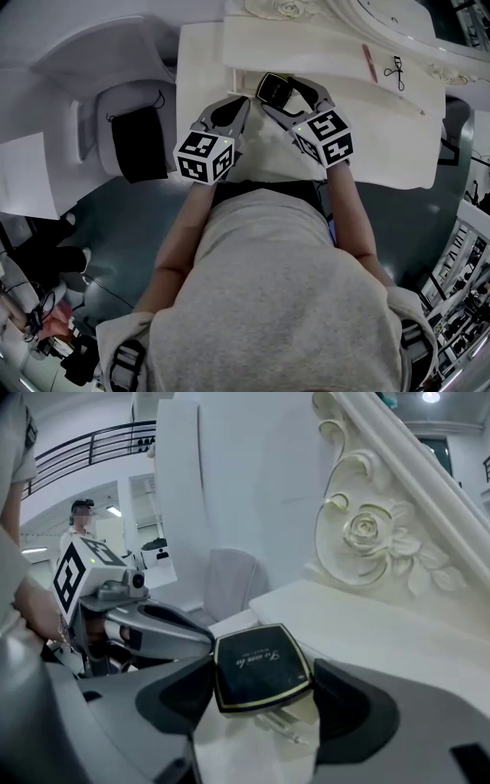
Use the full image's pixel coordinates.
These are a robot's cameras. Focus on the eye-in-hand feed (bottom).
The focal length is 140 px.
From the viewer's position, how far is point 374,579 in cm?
14.3

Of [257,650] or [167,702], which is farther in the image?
[257,650]

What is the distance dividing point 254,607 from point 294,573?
0.562ft

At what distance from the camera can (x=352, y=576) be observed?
17.2 centimetres

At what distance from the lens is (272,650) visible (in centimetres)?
10.5

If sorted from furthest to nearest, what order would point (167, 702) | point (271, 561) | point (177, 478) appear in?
point (177, 478), point (271, 561), point (167, 702)

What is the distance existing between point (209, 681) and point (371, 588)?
0.219 m

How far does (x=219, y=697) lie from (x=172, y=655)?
0.061 meters

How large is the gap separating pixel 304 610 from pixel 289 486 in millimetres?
266

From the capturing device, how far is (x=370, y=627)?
0.117 metres

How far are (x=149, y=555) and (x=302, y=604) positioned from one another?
2139 mm

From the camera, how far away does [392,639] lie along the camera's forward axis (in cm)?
9.2

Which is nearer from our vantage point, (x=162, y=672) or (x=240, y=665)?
(x=162, y=672)

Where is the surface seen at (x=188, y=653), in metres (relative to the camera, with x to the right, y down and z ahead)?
(-0.055, 0.061, 0.126)

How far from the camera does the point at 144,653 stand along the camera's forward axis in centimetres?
11.2

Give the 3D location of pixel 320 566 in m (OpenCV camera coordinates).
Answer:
(0.124, -0.036, 0.213)

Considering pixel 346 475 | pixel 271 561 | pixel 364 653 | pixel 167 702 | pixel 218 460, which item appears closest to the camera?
pixel 167 702

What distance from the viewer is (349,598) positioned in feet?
0.575

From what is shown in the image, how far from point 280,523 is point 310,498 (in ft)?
0.328

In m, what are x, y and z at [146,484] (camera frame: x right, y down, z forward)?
(-2.091, -2.116, 2.321)

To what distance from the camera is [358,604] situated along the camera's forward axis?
159mm

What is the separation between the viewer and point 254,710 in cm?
7.8

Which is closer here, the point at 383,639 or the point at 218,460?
the point at 383,639
